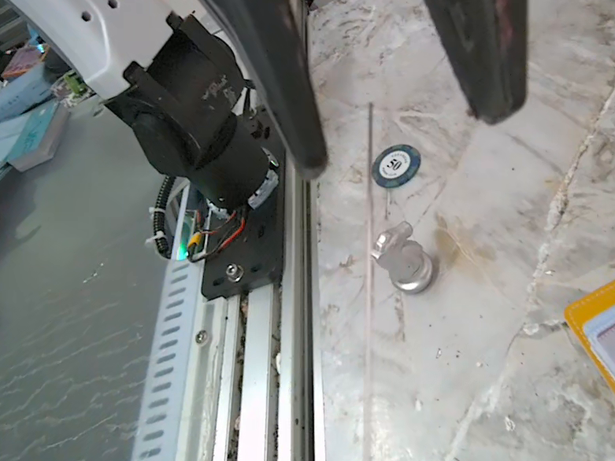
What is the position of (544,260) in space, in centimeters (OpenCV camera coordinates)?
(14.7, 1.7, 31.3)

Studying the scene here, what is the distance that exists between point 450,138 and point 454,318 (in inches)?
5.67

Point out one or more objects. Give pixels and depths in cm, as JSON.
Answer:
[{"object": "chip", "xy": [396, 166], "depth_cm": 41.1}]

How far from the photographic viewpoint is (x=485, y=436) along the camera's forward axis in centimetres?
27.9

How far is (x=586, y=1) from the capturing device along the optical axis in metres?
0.41

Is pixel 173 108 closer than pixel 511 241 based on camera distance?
No

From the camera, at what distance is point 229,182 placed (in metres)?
0.44

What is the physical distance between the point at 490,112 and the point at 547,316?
238 millimetres

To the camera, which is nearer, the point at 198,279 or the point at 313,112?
the point at 313,112

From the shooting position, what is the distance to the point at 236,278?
418 millimetres

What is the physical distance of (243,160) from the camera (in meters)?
0.44

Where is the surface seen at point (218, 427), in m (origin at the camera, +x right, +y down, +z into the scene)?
(-0.057, 0.122, 0.368)

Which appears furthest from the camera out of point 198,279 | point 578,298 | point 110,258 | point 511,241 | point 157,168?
point 110,258

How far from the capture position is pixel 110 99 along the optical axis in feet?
1.24

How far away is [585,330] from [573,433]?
0.05m

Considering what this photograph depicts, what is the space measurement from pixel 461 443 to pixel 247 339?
17.1 centimetres

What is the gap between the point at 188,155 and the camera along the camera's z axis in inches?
15.69

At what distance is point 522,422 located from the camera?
0.27m
